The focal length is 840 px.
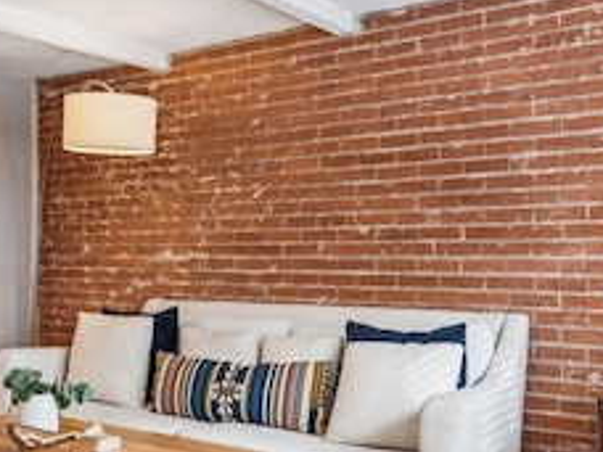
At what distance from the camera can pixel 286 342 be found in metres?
3.64

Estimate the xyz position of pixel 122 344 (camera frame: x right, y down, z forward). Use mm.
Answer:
(-865, 574, 3927)

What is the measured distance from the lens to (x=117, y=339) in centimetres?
395

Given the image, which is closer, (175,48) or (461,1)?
(461,1)

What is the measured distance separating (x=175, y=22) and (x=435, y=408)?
96.8 inches

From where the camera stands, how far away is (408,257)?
4093 millimetres

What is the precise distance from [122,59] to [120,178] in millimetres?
793

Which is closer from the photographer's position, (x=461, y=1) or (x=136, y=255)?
(x=461, y=1)

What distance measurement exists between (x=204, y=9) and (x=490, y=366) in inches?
83.3

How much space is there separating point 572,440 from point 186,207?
7.65 feet

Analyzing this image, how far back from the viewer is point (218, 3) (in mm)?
4033

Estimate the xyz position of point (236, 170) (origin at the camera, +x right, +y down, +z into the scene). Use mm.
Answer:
(-373, -300, 4629)

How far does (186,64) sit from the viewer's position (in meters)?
4.84

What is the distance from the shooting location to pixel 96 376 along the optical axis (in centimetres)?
389

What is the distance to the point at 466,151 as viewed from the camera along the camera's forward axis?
13.1ft

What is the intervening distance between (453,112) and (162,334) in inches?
67.3

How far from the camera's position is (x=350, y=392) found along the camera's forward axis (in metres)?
3.24

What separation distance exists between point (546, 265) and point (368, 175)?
0.93 metres

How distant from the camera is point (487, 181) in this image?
393 centimetres

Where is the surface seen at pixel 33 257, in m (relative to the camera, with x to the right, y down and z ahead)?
(-1.82, 0.21, 5.47)
